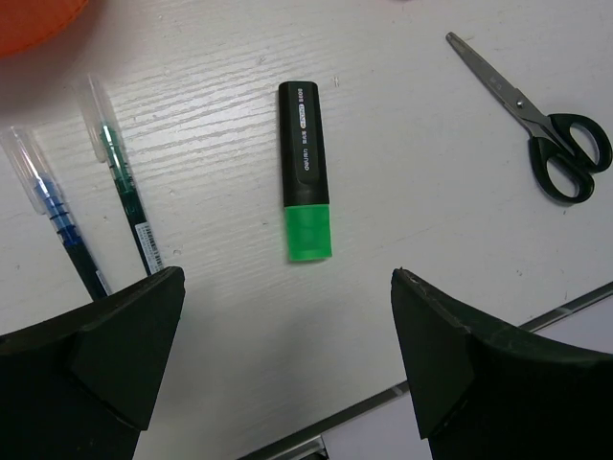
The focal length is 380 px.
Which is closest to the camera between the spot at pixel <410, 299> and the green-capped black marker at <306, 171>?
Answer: The spot at pixel <410, 299>.
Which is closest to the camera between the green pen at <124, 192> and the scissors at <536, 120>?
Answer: The green pen.
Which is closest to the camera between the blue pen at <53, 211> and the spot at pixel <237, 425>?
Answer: The blue pen at <53, 211>.
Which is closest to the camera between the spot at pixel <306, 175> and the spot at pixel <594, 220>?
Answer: The spot at pixel <306, 175>.
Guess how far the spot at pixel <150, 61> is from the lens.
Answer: Roughly 21.0 cm from the viewpoint.
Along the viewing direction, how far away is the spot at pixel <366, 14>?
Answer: 23.8 cm from the camera.
